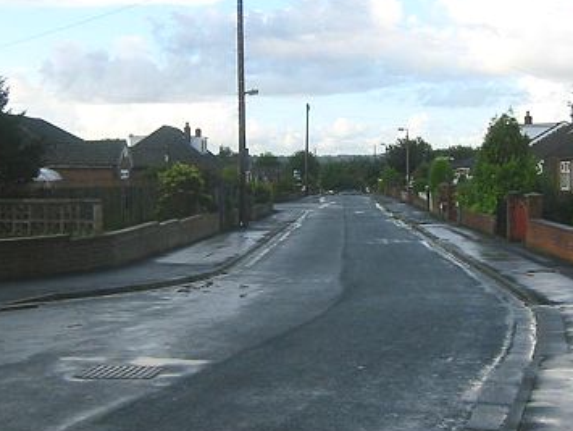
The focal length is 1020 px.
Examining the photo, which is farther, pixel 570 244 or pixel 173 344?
pixel 570 244

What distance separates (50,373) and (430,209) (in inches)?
2247

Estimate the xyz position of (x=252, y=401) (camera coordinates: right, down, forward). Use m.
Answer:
(-0.30, 1.67, 9.32)

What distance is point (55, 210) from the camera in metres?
26.2

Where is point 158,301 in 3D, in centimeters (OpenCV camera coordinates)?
(-225, 151, 1829)

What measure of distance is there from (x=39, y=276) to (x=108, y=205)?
12688 mm

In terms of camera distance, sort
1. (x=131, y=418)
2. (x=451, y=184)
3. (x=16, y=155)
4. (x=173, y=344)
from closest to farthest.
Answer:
(x=131, y=418) < (x=173, y=344) < (x=16, y=155) < (x=451, y=184)

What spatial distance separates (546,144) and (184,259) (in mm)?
51550

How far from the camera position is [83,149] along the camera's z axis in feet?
257

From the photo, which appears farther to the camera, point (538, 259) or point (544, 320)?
point (538, 259)

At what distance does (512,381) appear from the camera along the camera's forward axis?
10275 mm

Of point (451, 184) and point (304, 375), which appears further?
point (451, 184)

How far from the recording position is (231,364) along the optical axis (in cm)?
1138

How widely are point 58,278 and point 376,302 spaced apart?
746 cm

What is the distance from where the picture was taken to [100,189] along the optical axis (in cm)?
3517

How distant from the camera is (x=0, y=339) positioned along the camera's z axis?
44.5 feet

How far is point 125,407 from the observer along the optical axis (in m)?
9.09

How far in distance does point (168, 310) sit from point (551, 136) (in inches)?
2582

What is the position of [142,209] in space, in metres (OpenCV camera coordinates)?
(-5.23, -0.25, 37.66)

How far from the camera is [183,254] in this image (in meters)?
29.4

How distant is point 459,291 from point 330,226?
91.3ft

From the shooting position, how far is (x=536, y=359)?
1148cm

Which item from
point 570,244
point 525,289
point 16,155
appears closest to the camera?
point 525,289
